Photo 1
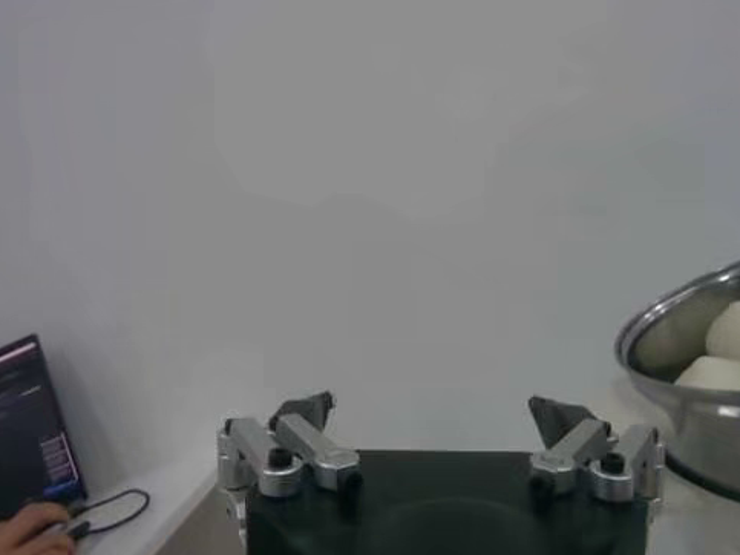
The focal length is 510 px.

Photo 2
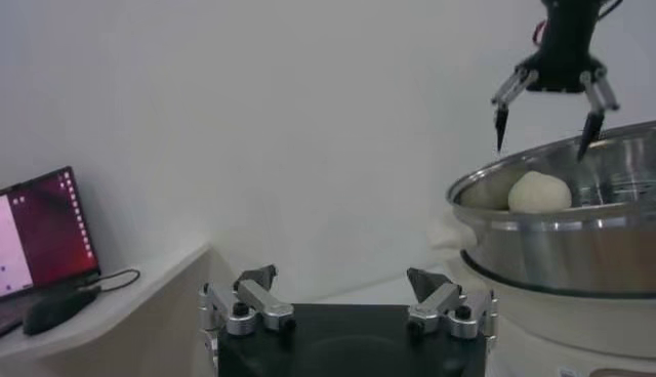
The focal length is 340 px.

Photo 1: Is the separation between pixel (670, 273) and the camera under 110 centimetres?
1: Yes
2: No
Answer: 1
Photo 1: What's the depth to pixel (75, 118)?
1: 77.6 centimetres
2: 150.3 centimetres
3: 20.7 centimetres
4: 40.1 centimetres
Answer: 1
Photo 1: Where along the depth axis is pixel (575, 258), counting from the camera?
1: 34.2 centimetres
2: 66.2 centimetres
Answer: 2
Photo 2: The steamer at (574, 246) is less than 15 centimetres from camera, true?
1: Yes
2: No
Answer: 2
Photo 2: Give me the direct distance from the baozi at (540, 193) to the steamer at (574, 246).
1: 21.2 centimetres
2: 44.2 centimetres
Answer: 1
